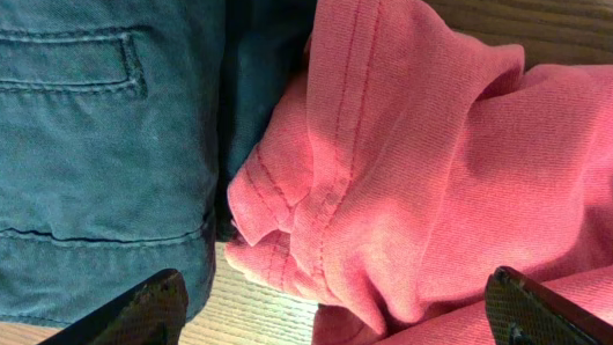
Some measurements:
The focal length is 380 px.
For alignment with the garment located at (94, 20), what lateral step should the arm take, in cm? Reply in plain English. The off-center distance of the garment located at (94, 20) from the gripper centerline is 5.6 centimetres left.
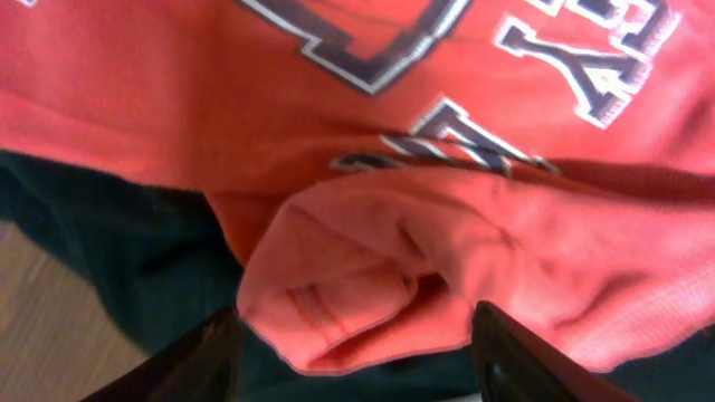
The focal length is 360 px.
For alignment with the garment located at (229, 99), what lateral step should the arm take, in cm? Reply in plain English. The off-center distance of the garment located at (229, 99) from the gripper centerline is 4.4 centimetres left.
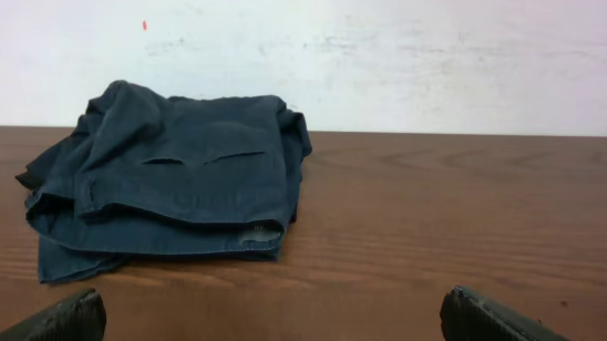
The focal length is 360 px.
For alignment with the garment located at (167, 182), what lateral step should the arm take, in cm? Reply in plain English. The off-center distance of the garment located at (167, 182) from the gripper centerline is 9.1 centimetres left.
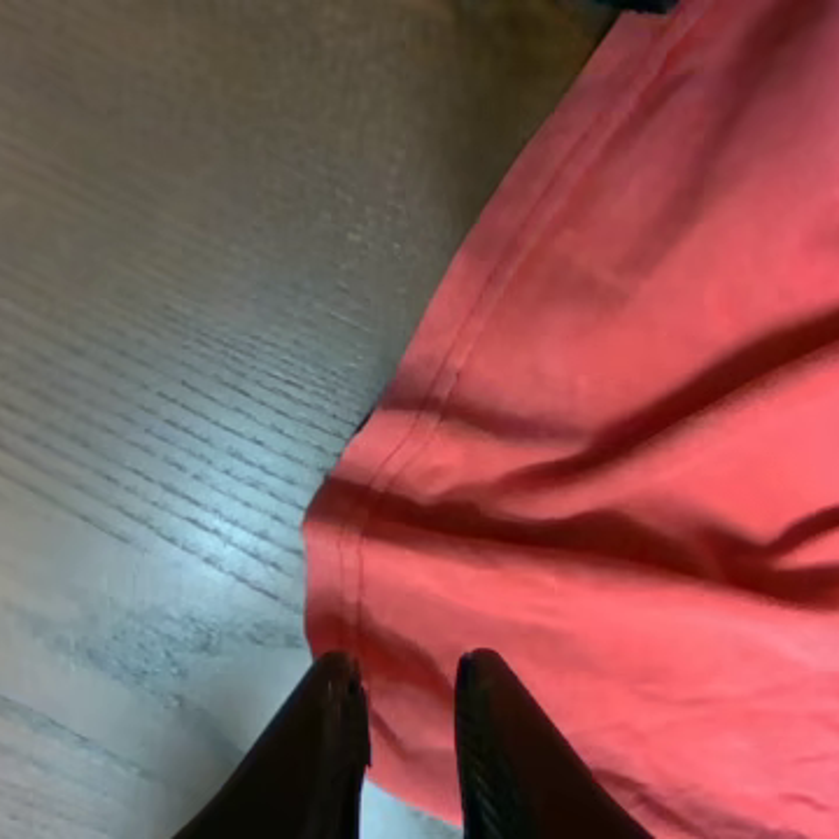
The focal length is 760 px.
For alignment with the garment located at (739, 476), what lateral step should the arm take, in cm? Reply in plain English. The off-center distance of the garment located at (739, 476) from the gripper centerline is 10.3 centimetres right.
